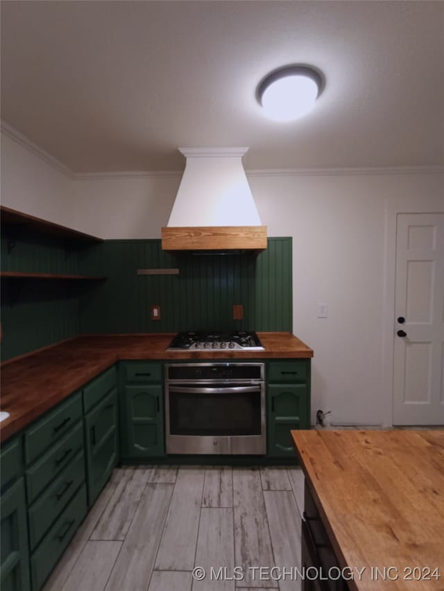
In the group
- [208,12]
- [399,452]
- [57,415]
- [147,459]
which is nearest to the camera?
[399,452]

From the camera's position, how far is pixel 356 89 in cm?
140

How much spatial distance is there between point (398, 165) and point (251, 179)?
1364 millimetres

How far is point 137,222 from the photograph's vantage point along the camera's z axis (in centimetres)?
250

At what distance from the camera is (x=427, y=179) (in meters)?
2.38

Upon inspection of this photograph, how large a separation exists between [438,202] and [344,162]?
99 centimetres

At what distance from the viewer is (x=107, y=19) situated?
103 centimetres

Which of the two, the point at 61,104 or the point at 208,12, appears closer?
the point at 208,12

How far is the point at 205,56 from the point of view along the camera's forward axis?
1197 millimetres

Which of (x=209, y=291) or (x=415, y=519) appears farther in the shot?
(x=209, y=291)

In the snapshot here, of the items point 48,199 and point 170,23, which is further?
point 48,199

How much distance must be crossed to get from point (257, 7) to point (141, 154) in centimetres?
139

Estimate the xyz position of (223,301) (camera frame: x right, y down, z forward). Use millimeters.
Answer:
(17, 54, 2492)

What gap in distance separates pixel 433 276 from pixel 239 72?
2.43m

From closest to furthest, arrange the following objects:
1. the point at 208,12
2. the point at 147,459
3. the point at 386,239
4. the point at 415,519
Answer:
the point at 415,519 < the point at 208,12 < the point at 147,459 < the point at 386,239

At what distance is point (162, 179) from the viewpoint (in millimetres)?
2475

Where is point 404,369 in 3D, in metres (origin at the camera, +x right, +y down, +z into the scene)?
(1.77, 0.72, 2.46)

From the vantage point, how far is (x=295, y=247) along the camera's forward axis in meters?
2.46

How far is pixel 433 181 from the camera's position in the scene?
2.38 metres

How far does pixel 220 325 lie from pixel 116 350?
969 millimetres

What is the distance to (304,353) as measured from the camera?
1872 mm

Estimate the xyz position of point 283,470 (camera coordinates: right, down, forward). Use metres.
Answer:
(0.47, 1.32, 1.92)

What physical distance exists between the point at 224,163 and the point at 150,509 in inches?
99.0
